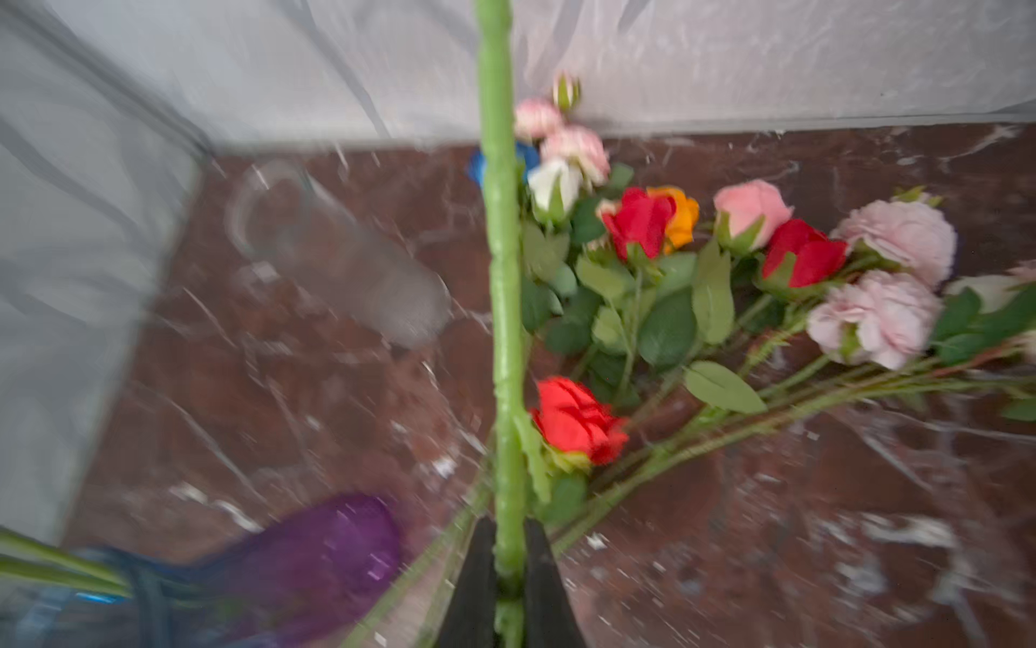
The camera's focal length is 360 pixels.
To centre the red bloom located at column 818, row 252 in the shot, which way should the camera pan, right or left?

Right.

Name the side of the pink bloom located at column 904, row 230 where the red rose located at column 577, row 424 isn't, left or right.

Right.

A scan reads the image's pixels row by row starting from the bottom. Which does it reach first, the red rose located at column 577, row 424 or the red bloom located at column 818, row 252?

The red rose.

Claim one: the red bloom located at column 818, row 252 sits left of the red rose located at column 577, row 424. Claim two: the red bloom located at column 818, row 252 sits right of the red rose located at column 577, row 424. Which claim is false, the first claim or the second claim?

The first claim.

Laying a cloth over one half of the frame, right or left, which half leaves the pink bloom located at column 904, row 230 covered?

Right.

